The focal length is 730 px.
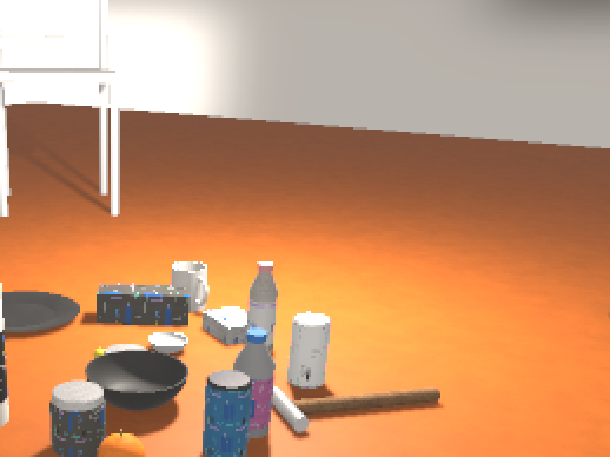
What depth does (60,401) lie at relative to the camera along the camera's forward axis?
0.956 metres

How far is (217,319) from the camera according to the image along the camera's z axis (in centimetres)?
148.9

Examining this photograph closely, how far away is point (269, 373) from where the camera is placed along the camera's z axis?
3.565 ft

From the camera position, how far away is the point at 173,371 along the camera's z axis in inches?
48.37

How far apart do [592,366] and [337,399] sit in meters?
0.580

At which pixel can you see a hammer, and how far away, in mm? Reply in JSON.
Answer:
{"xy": [347, 403], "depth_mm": 1213}

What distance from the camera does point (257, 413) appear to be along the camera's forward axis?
3.582ft

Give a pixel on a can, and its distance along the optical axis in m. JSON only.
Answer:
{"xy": [227, 415], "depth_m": 0.997}

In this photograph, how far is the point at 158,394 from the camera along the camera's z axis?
1.104 m

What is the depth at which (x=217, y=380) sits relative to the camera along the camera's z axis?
1.009 metres

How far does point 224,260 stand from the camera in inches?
81.33

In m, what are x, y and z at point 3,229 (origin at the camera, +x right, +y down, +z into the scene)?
(-0.941, -0.011, 2.227)

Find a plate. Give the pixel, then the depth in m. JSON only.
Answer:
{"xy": [36, 312], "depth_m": 1.531}

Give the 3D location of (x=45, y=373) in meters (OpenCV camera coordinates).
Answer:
(-0.458, 0.253, 1.244)
